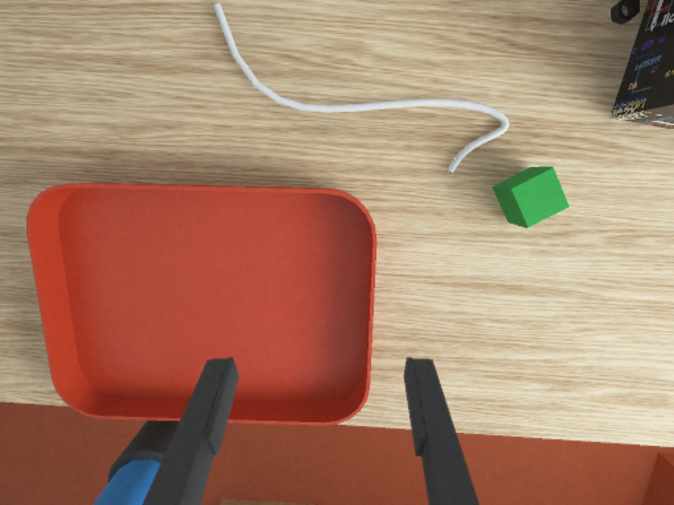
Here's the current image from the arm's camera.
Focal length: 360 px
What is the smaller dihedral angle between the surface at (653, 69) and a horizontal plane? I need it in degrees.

90 deg

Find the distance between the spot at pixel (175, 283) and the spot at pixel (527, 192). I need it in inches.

12.7 inches

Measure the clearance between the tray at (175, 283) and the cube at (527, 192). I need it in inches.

4.4 inches

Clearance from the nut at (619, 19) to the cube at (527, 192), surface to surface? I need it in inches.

5.0 inches

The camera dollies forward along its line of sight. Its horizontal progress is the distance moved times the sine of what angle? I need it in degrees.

13 deg

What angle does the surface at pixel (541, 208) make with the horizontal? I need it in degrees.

0 deg

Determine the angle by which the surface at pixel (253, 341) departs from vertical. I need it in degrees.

90 deg

